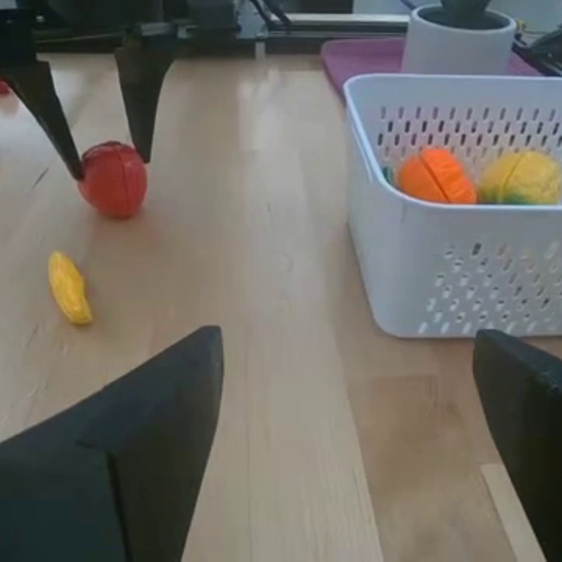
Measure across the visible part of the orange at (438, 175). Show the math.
Real size ≈ 4.1 cm
Edges: (397, 175), (465, 175)
Size in pixels = 465 − 397 = 68 px
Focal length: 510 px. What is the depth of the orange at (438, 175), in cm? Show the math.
Distance from the camera = focal length × real size ÷ size in pixels = 510 × 4.1 ÷ 68 = 30.8 cm
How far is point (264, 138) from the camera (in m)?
0.442
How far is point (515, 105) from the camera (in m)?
0.326
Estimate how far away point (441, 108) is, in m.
0.323
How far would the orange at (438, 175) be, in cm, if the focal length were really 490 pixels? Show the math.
Distance from the camera = focal length × real size ÷ size in pixels = 490 × 4.1 ÷ 68 = 29.5 cm
